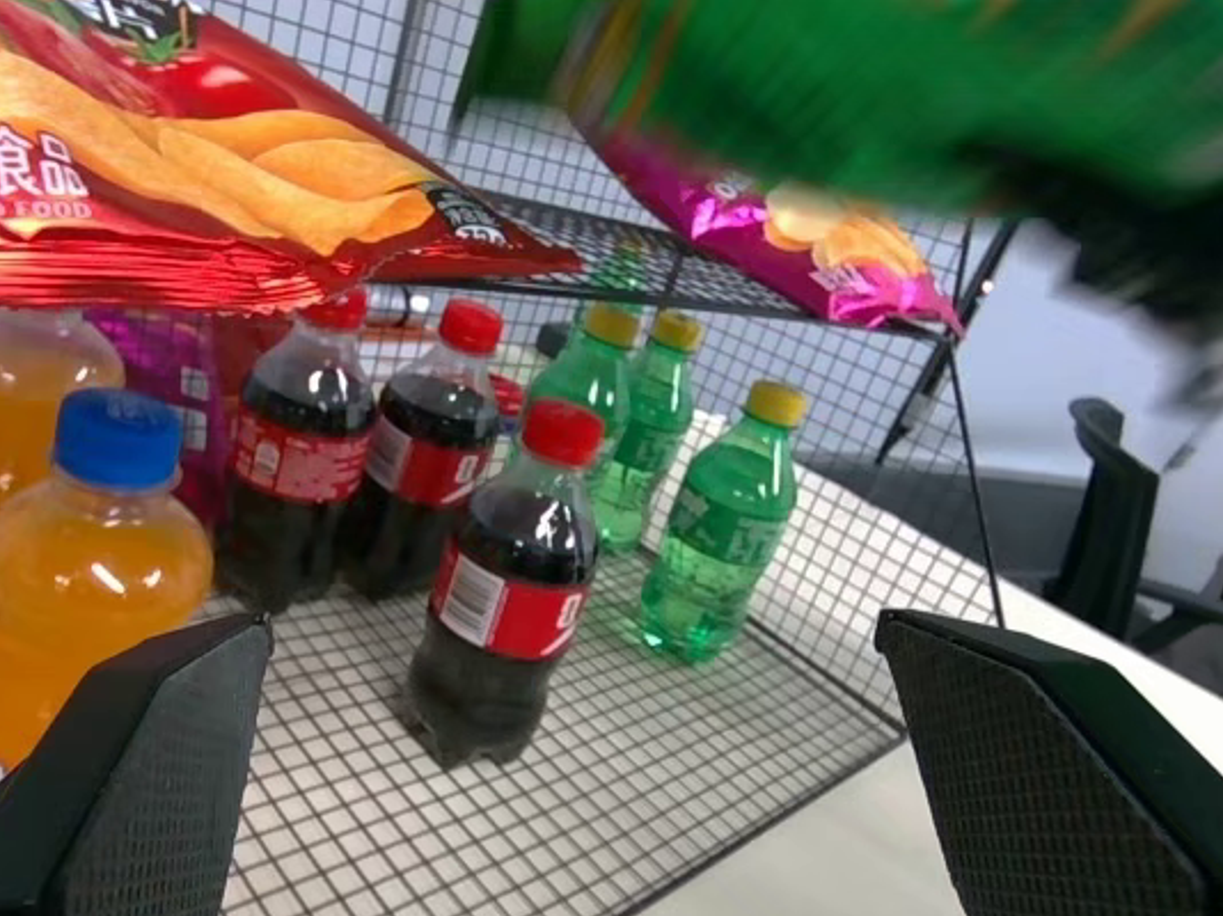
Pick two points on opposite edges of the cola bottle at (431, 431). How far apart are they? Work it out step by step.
Real span ≈ 15.2 cm
Endpoints: (368, 593), (481, 308)
Apparent span = sqrt((481 - 368)^2 + (593 - 308)^2) = 307 px
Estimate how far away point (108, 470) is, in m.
0.213
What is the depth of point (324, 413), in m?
0.370
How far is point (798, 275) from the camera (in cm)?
36.3
